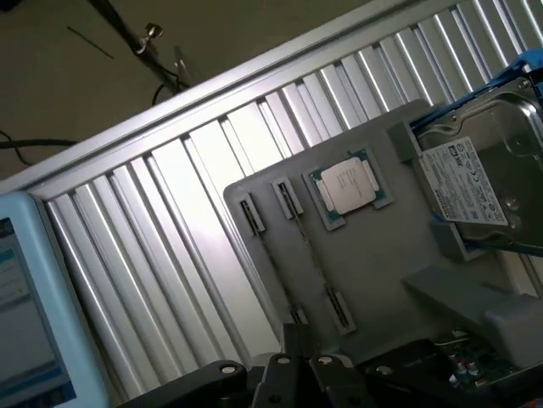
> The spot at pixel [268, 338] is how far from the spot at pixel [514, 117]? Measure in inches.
10.2
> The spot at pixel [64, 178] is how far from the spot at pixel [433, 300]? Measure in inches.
13.4
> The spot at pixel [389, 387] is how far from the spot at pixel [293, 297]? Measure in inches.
8.4
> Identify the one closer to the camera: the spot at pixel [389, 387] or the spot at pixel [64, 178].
spot at pixel [389, 387]
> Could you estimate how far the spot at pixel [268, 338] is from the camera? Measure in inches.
12.4
